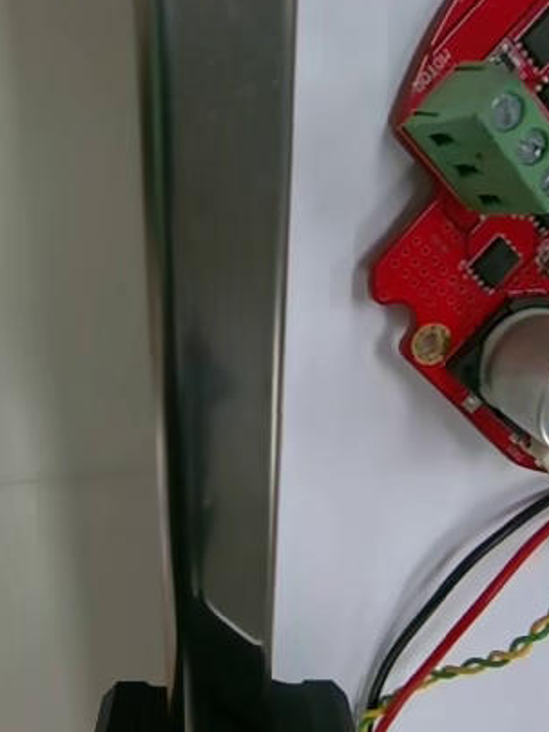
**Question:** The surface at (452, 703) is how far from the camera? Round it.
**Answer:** 20 cm

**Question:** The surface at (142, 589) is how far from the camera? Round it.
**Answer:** 15 cm

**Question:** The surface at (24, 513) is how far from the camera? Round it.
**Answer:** 13 cm

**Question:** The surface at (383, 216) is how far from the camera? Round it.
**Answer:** 12 cm

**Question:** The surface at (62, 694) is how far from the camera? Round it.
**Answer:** 16 cm

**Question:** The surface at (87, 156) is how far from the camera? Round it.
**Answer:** 11 cm

